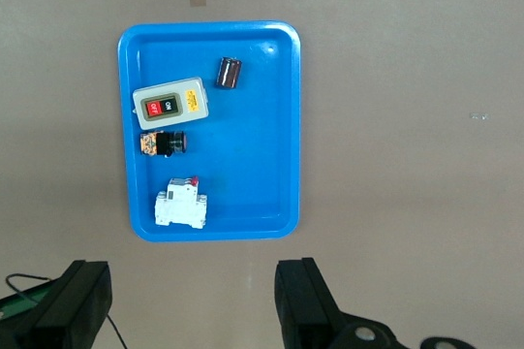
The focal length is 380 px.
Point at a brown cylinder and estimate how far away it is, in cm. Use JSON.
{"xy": [230, 66], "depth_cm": 54.3}
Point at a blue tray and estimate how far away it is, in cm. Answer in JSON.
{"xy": [243, 153], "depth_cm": 59.4}
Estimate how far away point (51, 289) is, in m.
0.133
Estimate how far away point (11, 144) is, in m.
0.591
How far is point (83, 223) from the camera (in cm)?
61.6
